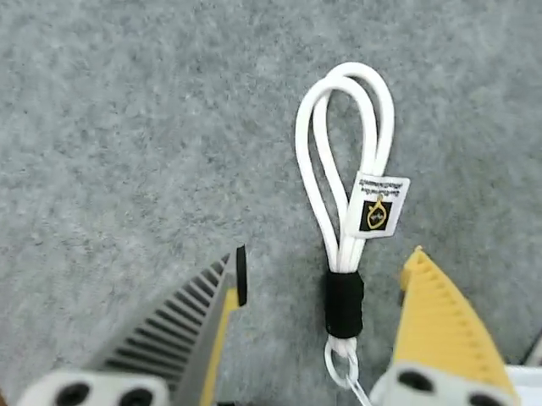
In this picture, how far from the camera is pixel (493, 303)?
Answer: 19.0 cm
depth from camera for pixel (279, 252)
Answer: 17.8 cm
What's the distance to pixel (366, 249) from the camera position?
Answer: 18.1 cm
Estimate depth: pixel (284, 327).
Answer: 18.5 cm
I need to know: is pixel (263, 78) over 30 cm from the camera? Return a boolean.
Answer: false
